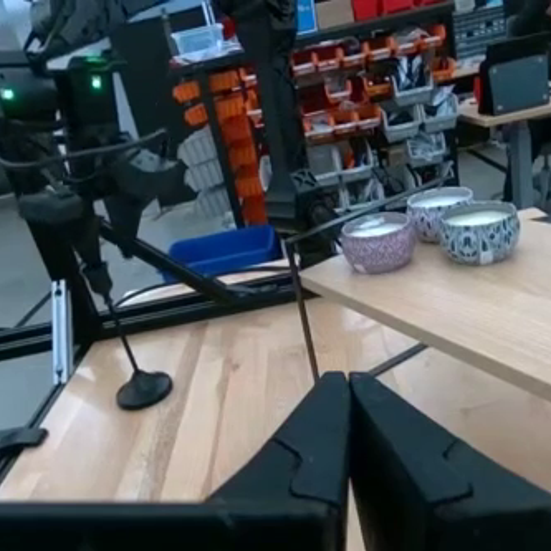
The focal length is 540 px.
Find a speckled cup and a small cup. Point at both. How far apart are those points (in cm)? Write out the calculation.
Speckled cup: at (378, 237), depth ≈ 43.7 cm
Small cup: at (480, 224), depth ≈ 40.9 cm
Difference in the image plane ≈ 7.5 cm
Depth difference = 43.7 - 40.9 = 2.8 cm
Straight-line distance = sqrt(difference in the image plane^2 + depth difference^2) = sqrt(7.5^2 + 2.8^2) = 8.0 cm
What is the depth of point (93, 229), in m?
0.551
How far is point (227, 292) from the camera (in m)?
0.804
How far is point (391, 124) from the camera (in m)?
2.345
